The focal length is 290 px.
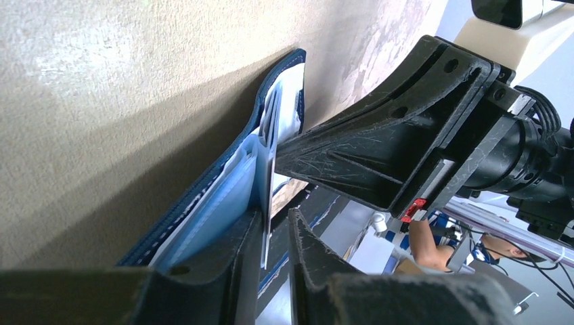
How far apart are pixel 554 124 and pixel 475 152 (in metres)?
0.071

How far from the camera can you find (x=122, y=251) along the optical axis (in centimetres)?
11.8

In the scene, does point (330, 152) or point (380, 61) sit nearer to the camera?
point (330, 152)

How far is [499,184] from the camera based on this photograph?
18.3 centimetres

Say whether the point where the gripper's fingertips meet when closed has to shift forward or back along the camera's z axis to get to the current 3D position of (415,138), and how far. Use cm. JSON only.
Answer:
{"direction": "forward", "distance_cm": 2.0}

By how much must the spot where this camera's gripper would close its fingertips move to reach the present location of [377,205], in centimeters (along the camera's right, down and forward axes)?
(6.2, 0.1, 3.5)

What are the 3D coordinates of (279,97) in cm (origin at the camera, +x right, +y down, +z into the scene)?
(-0.6, -3.6, 15.3)

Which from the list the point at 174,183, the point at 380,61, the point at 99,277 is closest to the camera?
the point at 99,277

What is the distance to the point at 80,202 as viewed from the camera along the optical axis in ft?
0.309

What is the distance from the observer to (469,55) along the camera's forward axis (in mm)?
139

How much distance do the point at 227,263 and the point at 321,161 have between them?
0.358 ft

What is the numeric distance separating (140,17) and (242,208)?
7.5 cm

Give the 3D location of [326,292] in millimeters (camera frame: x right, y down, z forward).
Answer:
(4, 14, 33)

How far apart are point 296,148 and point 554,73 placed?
629 millimetres

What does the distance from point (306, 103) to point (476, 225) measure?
0.714 m

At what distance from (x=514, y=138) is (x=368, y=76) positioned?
6.65 inches

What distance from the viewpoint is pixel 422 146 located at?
0.165 meters

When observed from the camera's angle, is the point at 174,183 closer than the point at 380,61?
Yes

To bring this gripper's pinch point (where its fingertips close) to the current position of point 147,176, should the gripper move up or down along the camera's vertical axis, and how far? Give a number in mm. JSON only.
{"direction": "up", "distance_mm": 20}

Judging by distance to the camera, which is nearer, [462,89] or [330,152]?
[462,89]

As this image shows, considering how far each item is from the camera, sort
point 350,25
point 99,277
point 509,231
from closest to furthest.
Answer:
point 99,277 < point 350,25 < point 509,231

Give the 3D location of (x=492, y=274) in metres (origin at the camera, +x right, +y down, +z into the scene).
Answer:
(0.527, 0.287, 0.755)

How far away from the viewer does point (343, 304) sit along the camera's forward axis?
3.1cm

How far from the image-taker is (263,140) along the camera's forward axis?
0.123m

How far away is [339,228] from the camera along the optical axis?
0.500 meters

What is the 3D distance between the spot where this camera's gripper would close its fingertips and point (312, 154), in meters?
0.045

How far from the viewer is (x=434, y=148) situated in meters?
0.161
